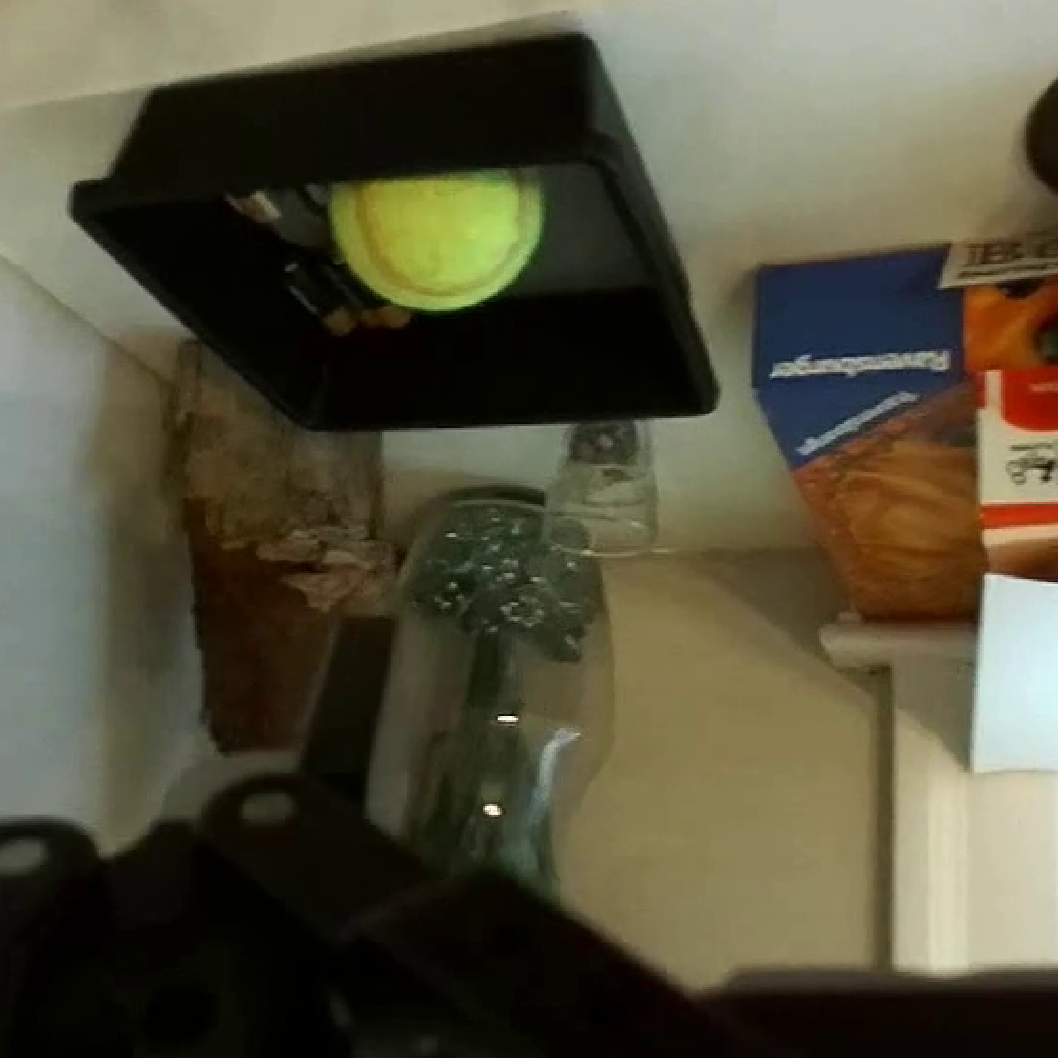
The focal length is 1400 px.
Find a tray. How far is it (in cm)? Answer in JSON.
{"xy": [379, 117], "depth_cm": 37.8}
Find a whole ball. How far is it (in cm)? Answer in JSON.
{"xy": [436, 239], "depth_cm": 39.8}
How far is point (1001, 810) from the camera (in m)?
0.687
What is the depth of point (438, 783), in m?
0.701
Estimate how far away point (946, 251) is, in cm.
46.3
